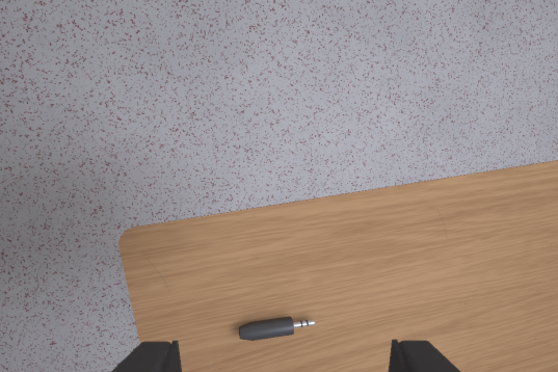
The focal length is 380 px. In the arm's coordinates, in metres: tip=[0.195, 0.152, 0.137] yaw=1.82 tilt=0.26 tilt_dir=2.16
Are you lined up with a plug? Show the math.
Plug: pixel (271, 328)
Spot straight below the gripper: (231, 214)
Error right in the image ≈ 0.019 m
Error up in the image ≈ -0.067 m
Image right, in the arm's axes = (cos(yaw), sin(yaw)) = (cos(1.82), sin(1.82)) = (-0.247, 0.969)
Image up, in the arm's axes = (-sin(yaw), cos(yaw)) = (-0.969, -0.247)
Move = error right * image right + error up * image up = 0.019 * (-0.247, 0.969) + (-0.067) * (-0.969, -0.247) = (0.060, 0.035) m
Goal = tip + move = (0.195, 0.152) + (0.060, 0.035) = (0.255, 0.187) m
Length of the move = sqrt(0.060^2 + 0.035^2) = 0.069 m
Lined up (within 0.02 m)? 0.069 >= 0.02, so no
